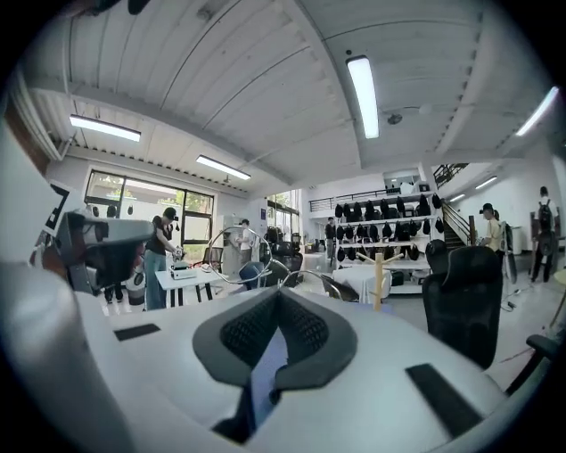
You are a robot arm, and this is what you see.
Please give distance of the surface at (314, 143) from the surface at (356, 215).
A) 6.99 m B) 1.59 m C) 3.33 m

B

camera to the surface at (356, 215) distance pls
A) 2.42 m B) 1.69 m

A

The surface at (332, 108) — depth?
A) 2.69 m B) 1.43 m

B

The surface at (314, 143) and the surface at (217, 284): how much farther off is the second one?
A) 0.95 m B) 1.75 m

A

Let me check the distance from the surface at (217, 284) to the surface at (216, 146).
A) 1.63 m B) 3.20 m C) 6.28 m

B

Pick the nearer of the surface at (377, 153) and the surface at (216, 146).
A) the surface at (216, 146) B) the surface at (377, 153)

A

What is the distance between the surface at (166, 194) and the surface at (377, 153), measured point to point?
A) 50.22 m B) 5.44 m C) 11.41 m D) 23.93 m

B

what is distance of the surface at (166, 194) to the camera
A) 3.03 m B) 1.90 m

A

